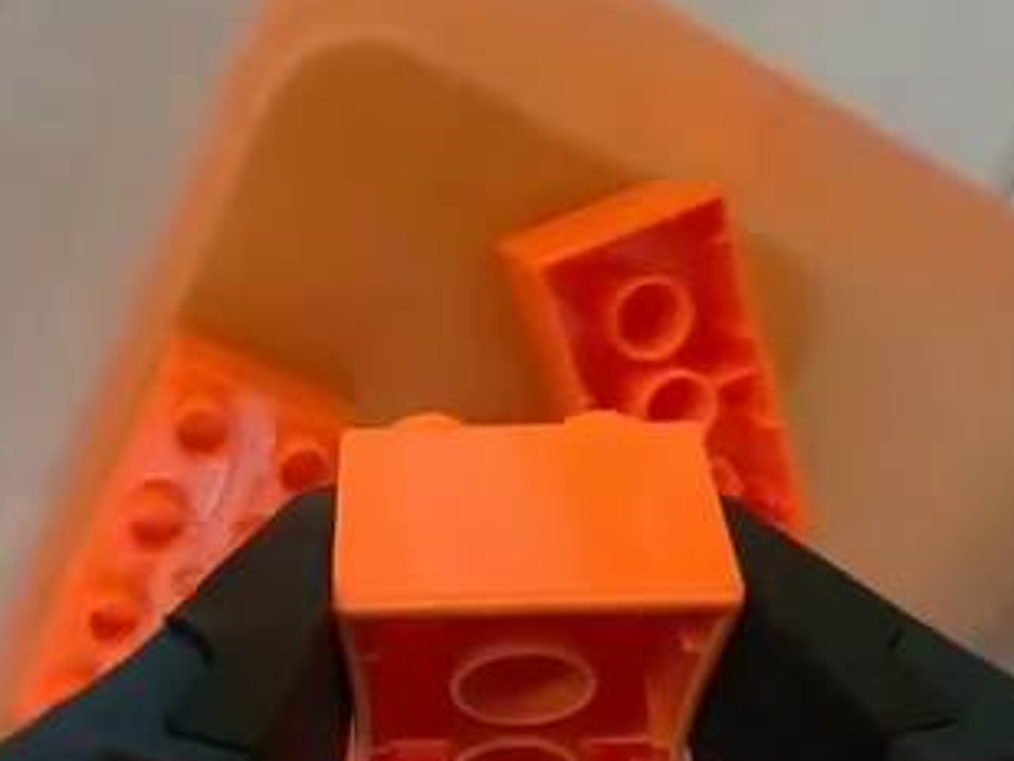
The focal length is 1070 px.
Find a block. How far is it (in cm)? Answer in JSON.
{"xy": [533, 552], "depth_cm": 8.1}
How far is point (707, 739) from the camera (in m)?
0.09
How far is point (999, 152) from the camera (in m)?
0.20
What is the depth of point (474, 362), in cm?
18.7
